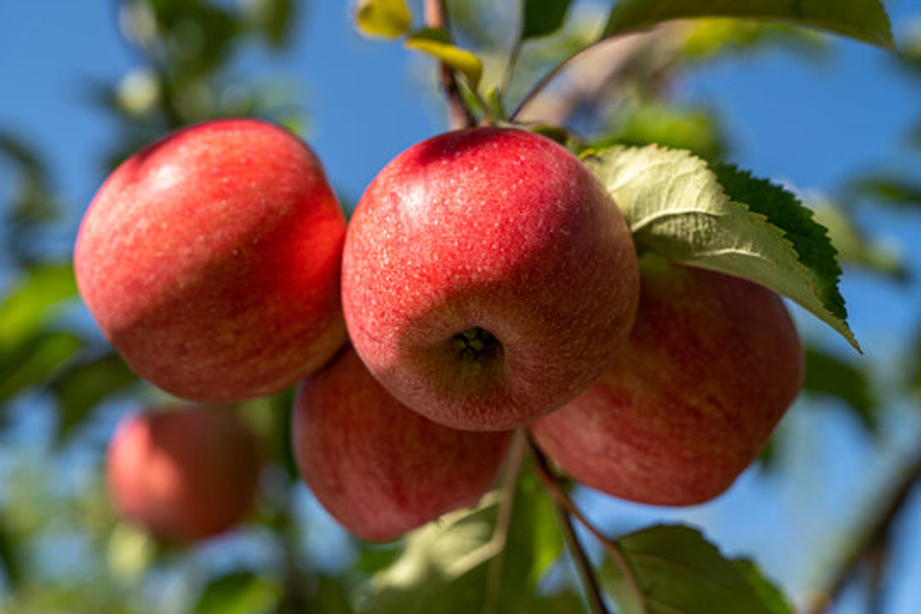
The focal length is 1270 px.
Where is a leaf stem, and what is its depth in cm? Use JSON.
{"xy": [546, 81], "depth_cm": 37.7}
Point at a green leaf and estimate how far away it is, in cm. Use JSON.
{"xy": [725, 224], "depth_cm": 30.1}
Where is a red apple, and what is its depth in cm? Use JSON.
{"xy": [486, 278], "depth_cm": 28.9}
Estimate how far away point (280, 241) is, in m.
0.329
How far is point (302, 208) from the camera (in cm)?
33.6
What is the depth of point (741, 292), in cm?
34.8
